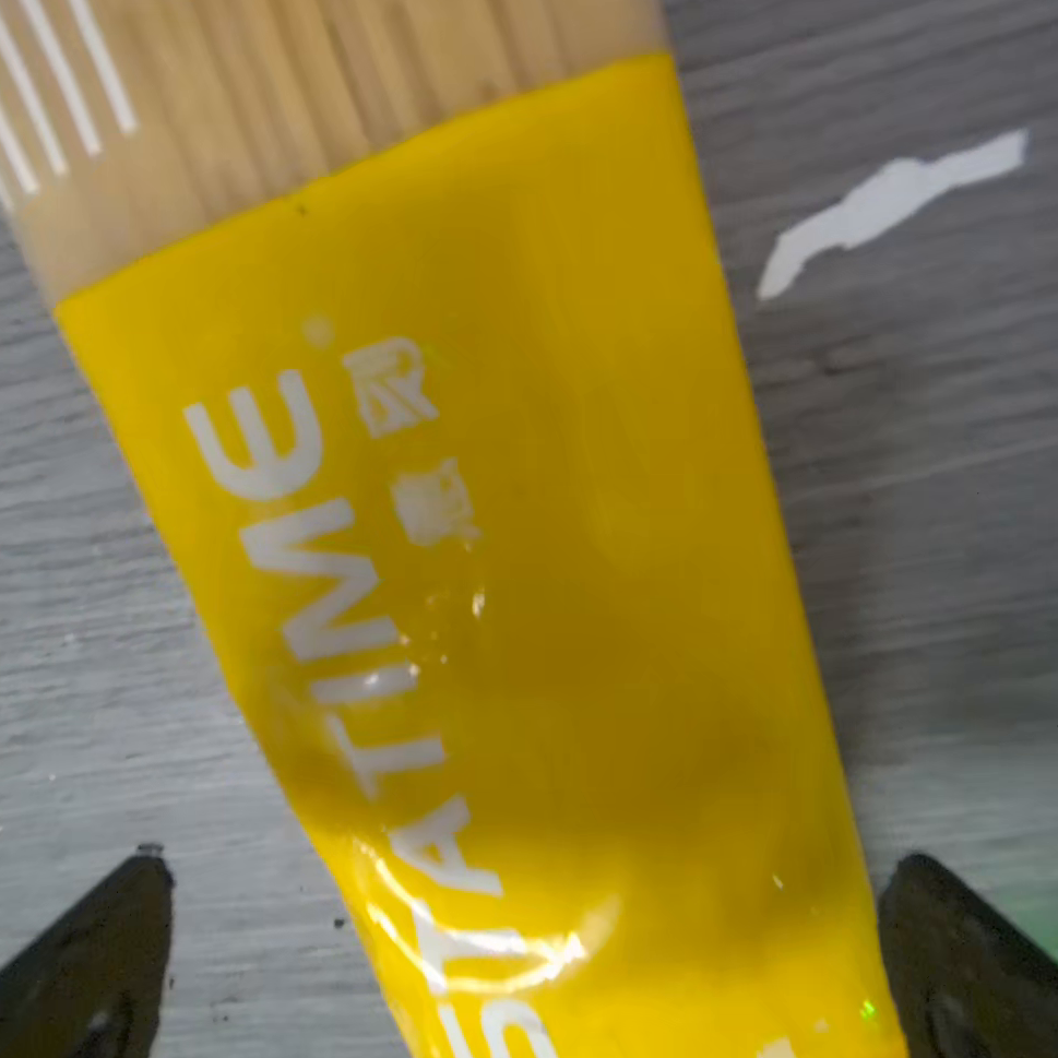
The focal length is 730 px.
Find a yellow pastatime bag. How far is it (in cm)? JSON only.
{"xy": [423, 380], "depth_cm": 7.6}
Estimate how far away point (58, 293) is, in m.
0.081
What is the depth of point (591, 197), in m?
0.073
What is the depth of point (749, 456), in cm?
8.6
